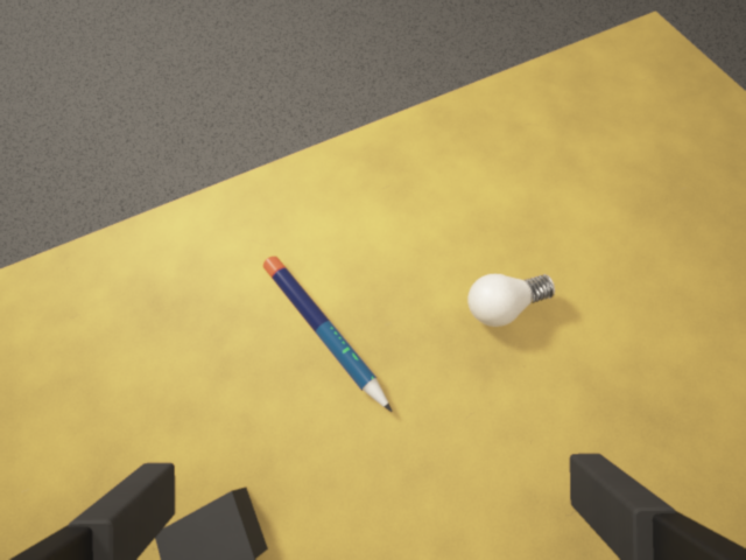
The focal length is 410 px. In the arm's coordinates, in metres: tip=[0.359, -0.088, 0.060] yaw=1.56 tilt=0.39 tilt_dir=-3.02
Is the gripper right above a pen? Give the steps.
Pen: at (325, 330)
Where the gripper would land: (383, 467)
Gap right in the image: about -0.030 m
Gap up in the image: about 0.069 m
Image right, in the arm's axes = (cos(yaw), sin(yaw)) = (cos(1.56), sin(1.56)) = (0.011, 1.000)
Image up, in the arm's axes = (-sin(yaw), cos(yaw)) = (-1.000, 0.011)
Move = gap right * image right + gap up * image up = -0.030 * (0.011, 1.000) + 0.069 * (-1.000, 0.011) = (-0.069, -0.029) m
Target = tip + move = (0.359, -0.088) + (-0.069, -0.029) = (0.290, -0.117) m
Distance to move = sqrt((-0.069)^2 + (-0.029)^2) = 0.075 m
Lined up (within 0.02 m)? 0.075 >= 0.02, so no
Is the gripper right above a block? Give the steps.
Block: at (215, 532)
Where the gripper would land: (383, 467)
Gap right in the image: about -0.076 m
Gap up in the image: about -0.025 m
Image right, in the arm's axes = (cos(yaw), sin(yaw)) = (cos(1.56), sin(1.56)) = (0.011, 1.000)
Image up, in the arm's axes = (-sin(yaw), cos(yaw)) = (-1.000, 0.011)
Move = gap right * image right + gap up * image up = -0.076 * (0.011, 1.000) + (-0.025) * (-1.000, 0.011) = (0.024, -0.076) m
Target = tip + move = (0.359, -0.088) + (0.024, -0.076) = (0.383, -0.164) m
Distance to move = sqrt(0.024^2 + (-0.076)^2) = 0.080 m
Lined up (within 0.02 m)? 0.080 >= 0.02, so no
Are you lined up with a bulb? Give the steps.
Bulb: at (506, 296)
Where the gripper would land: (383, 467)
Gap right in the image: about 0.066 m
Gap up in the image: about 0.080 m
Image right, in the arm's axes = (cos(yaw), sin(yaw)) = (cos(1.56), sin(1.56)) = (0.011, 1.000)
Image up, in the arm's axes = (-sin(yaw), cos(yaw)) = (-1.000, 0.011)
Move = gap right * image right + gap up * image up = 0.066 * (0.011, 1.000) + 0.080 * (-1.000, 0.011) = (-0.079, 0.067) m
Target = tip + move = (0.359, -0.088) + (-0.079, 0.067) = (0.280, -0.021) m
Distance to move = sqrt((-0.079)^2 + 0.067^2) = 0.104 m
Lined up (within 0.02 m)? 0.104 >= 0.02, so no
